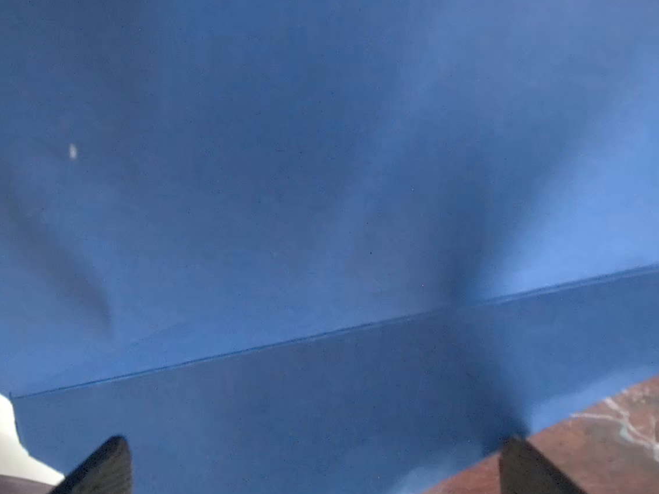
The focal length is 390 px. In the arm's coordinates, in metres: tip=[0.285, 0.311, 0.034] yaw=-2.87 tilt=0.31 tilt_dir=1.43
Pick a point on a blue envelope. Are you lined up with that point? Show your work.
Blue envelope: at (234, 155)
Going straight down, the gripper lands at: (327, 355)
Gap right in the picture ≈ -0.019 m
Gap up in the picture ≈ 0.060 m
Picture right, in the arm's axes = (cos(yaw), sin(yaw)) = (cos(-2.87), sin(-2.87)) = (-0.963, -0.268)
Picture up, in the arm's axes = (-sin(yaw), cos(yaw)) = (0.268, -0.963)
Move = gap right × picture right + gap up × picture up = -0.019 × (-0.963, -0.268) + 0.060 × (0.268, -0.963) = (0.034, -0.053) m
New position = tip + move = (0.285, 0.311) + (0.034, -0.053) = (0.319, 0.258) m
Distance to move = √(0.034² + (-0.053)²) = 0.063 m
Lined up (within 0.02 m)? 0.063 ≥ 0.02, so no
